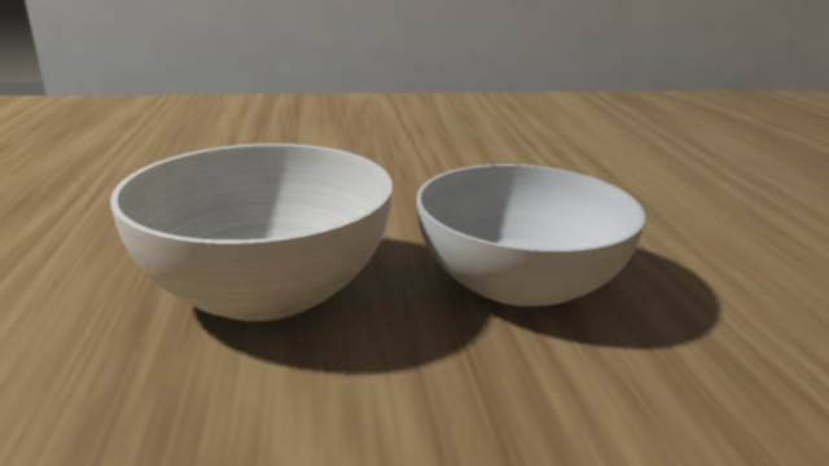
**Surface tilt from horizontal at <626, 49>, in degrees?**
90°

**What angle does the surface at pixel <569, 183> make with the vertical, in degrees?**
5°

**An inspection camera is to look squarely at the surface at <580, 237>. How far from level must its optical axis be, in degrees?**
42°

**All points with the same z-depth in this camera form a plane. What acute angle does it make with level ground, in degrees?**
65°

